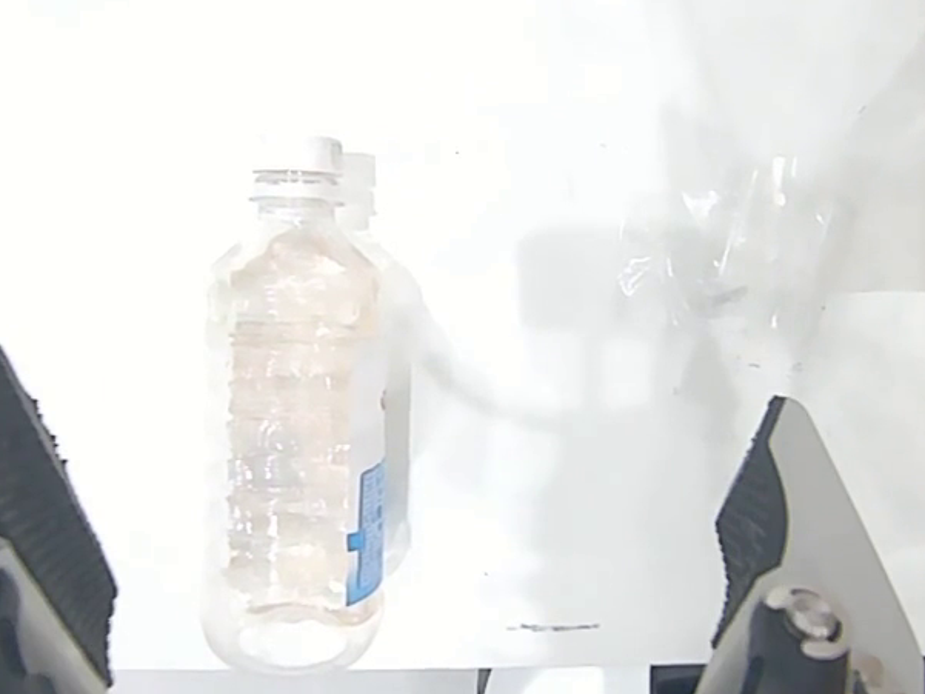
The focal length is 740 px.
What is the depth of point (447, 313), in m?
0.282
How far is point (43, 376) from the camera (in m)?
0.308
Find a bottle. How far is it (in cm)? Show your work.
Position in the image: (291, 308)
Edges: (292, 670), (302, 144)
Span in the image = √((302 - 292)² + (670 - 144)²) = 526 px
Real span ≈ 17.3 cm
Depth = focal length × real span / span in the image = 740 × 17.3 / 526 = 24.3 cm
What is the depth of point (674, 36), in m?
0.254
